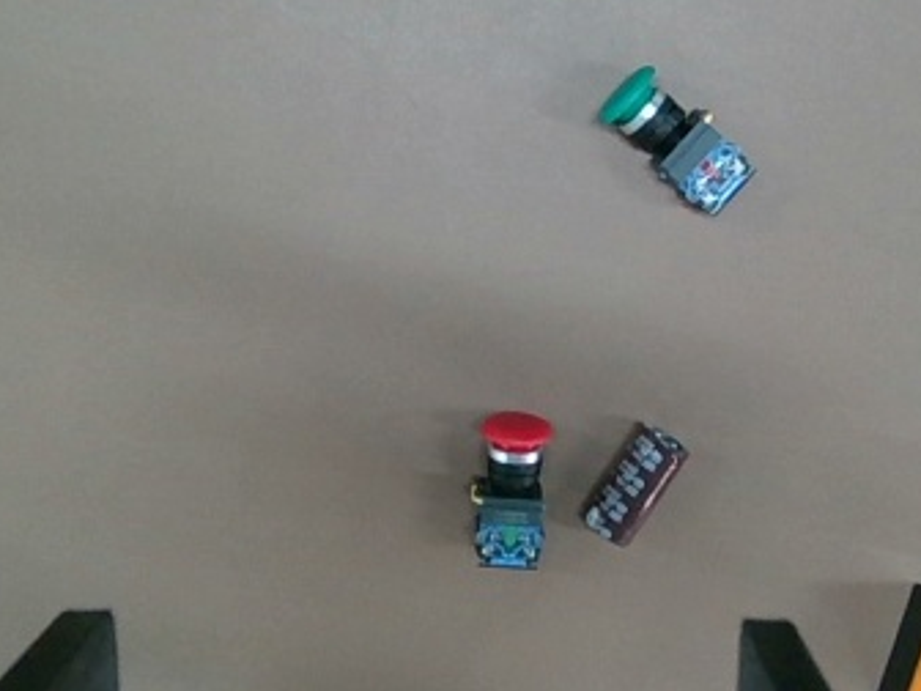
Measured against the claw, the red button at (511, 431) lies right.
To be level with the red button at (511, 431), the gripper must still advance 38.3 cm.
